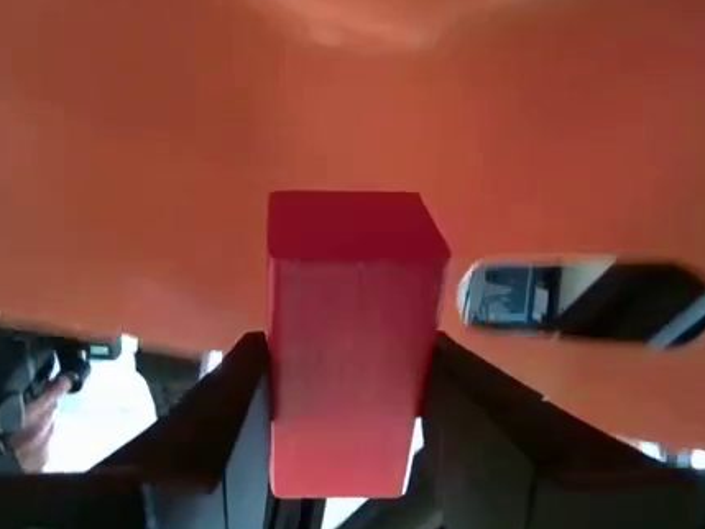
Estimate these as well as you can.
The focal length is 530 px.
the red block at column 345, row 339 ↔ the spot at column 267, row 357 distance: 0.7 in
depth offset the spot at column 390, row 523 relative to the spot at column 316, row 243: 5.8 in
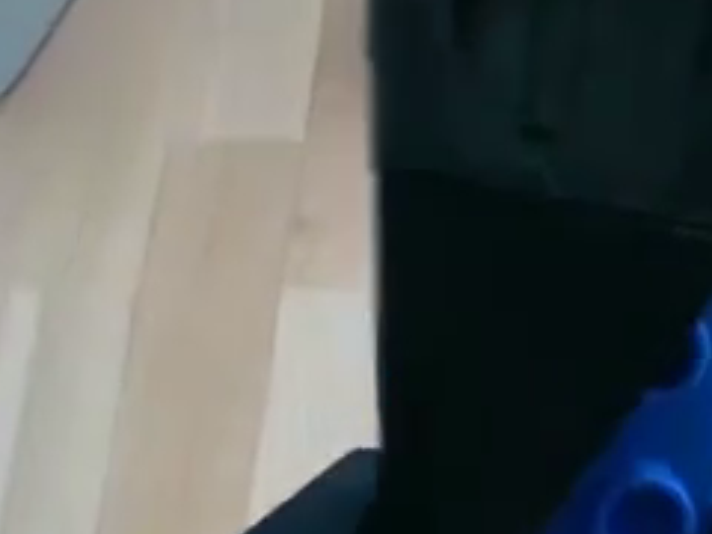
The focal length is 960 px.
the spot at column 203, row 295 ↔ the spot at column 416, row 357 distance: 10.0 in
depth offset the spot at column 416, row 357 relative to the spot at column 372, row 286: -9.1 in
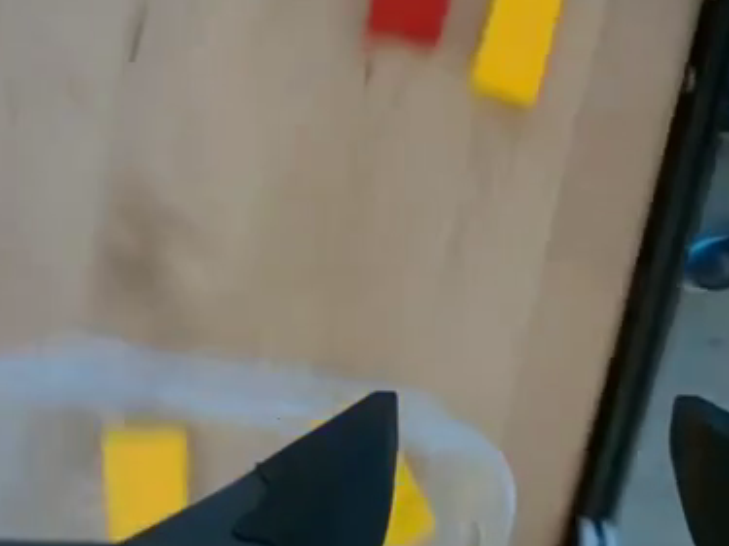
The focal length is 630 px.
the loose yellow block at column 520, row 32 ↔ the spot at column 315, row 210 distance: 5.0 in
